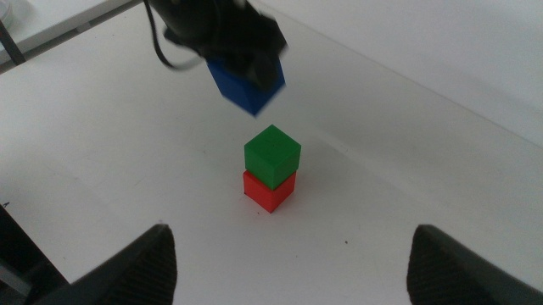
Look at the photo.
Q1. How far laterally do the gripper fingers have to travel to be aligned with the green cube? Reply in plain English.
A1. 0.5 cm to the left to line up with the green cube.

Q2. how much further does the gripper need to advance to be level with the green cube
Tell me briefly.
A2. 32.8 cm.

